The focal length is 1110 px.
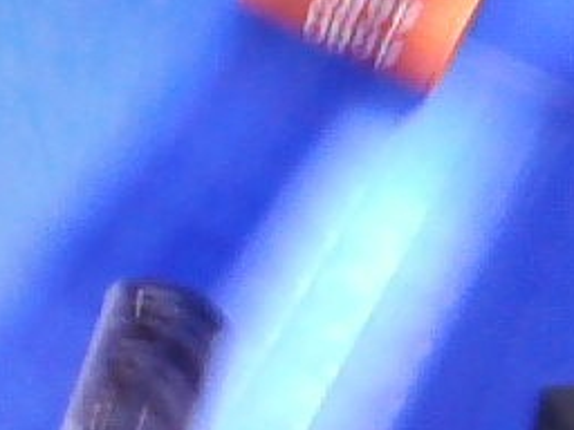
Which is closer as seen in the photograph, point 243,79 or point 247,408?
point 247,408

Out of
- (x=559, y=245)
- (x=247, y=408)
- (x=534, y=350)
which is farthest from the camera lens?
(x=559, y=245)

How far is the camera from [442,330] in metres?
0.366

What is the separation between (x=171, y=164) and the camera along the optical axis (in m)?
0.386

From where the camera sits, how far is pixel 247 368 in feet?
1.107

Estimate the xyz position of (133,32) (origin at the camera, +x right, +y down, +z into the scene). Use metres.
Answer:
(-0.059, -0.071, 0.428)

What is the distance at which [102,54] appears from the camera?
1.366ft

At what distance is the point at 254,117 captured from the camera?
1.350ft

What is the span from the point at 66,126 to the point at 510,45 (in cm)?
16.0

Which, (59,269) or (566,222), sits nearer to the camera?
(59,269)

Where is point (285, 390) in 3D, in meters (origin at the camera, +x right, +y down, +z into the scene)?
(-0.001, 0.052, 0.337)

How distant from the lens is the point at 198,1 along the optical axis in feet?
1.452

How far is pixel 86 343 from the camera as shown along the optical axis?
0.328m

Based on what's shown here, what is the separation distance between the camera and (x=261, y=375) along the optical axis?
1.108 ft

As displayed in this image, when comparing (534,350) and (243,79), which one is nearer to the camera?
(534,350)

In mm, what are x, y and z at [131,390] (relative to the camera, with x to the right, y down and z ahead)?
(-43, 48, 307)

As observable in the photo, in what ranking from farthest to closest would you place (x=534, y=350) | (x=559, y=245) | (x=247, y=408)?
(x=559, y=245)
(x=534, y=350)
(x=247, y=408)

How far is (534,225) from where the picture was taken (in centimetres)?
41.5

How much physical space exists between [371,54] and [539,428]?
0.319 metres

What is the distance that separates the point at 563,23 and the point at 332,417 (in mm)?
165

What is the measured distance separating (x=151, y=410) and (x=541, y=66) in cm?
19.0

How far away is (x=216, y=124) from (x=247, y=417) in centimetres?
12.1

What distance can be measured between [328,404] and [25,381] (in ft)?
0.291
